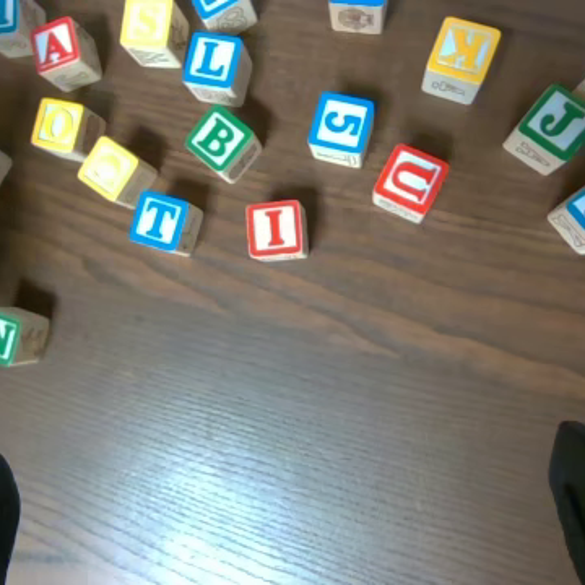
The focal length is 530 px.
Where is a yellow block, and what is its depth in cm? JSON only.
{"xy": [467, 41], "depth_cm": 27.2}
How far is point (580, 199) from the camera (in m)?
0.26
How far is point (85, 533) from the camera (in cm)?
33.9
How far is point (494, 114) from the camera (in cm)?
29.8
